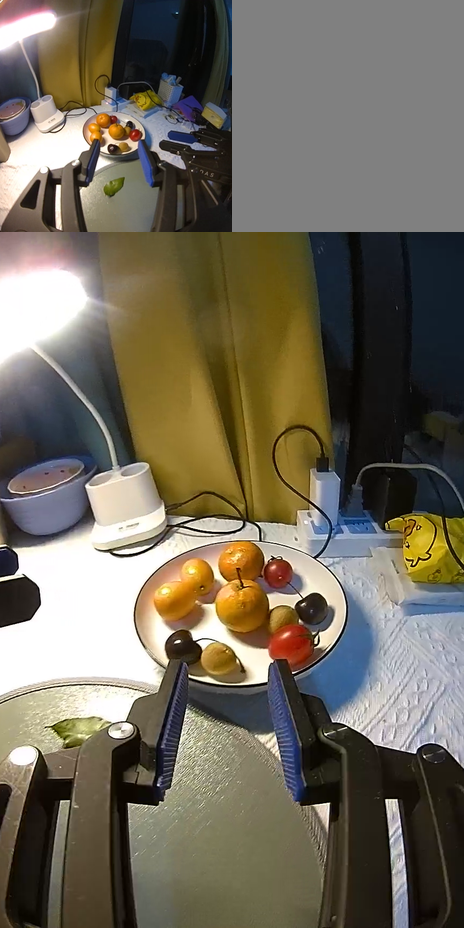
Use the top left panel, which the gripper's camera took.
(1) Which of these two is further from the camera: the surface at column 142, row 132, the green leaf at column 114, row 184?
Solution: The surface at column 142, row 132.
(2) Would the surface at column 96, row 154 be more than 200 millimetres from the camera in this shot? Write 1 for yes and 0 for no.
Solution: 0
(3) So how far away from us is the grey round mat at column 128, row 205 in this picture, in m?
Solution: 0.161 metres.
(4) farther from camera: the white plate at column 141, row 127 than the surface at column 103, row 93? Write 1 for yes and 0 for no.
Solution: 0
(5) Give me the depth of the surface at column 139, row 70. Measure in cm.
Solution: 56.7 centimetres.
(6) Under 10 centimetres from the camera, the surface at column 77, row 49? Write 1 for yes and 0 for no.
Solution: 0
